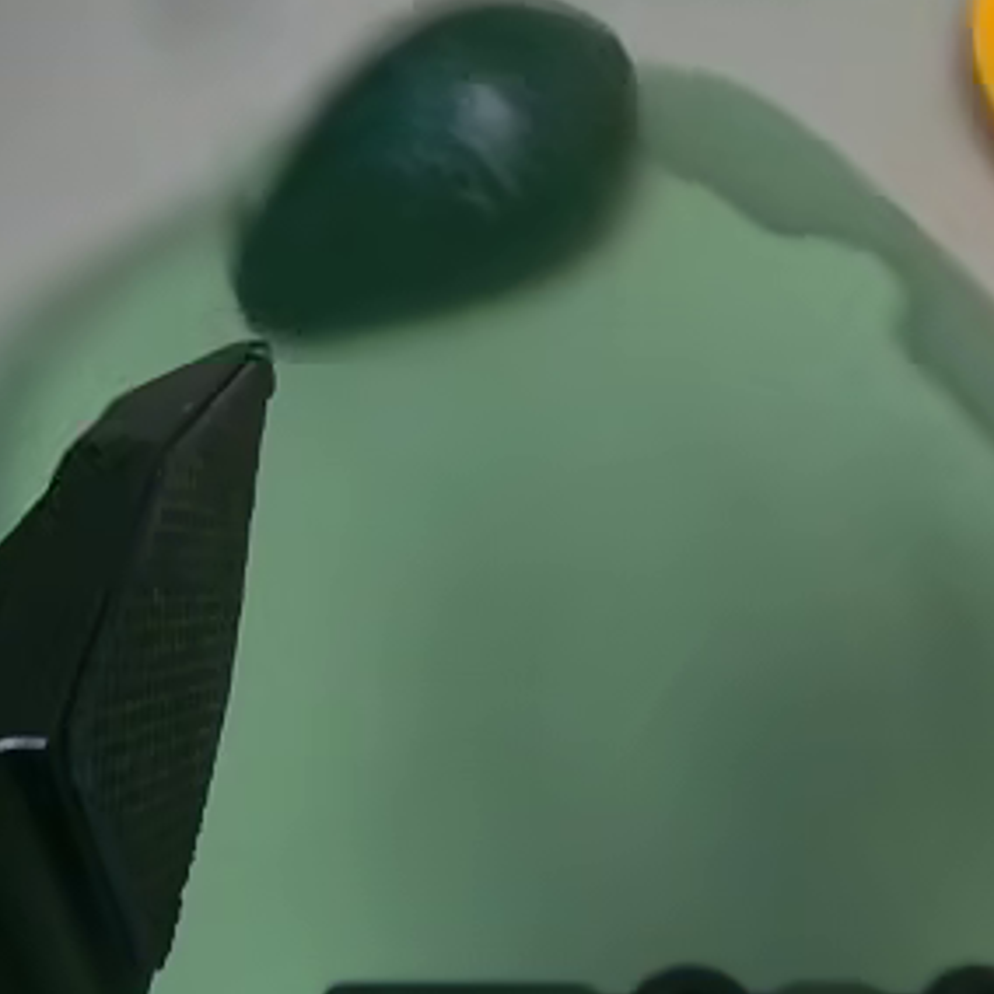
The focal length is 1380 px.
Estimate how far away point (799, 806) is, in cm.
20.2
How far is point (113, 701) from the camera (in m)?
0.086
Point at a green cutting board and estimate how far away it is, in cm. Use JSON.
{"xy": [687, 621], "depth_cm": 22.9}
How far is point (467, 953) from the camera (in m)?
0.199
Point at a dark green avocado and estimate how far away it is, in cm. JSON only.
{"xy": [467, 159], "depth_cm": 27.7}
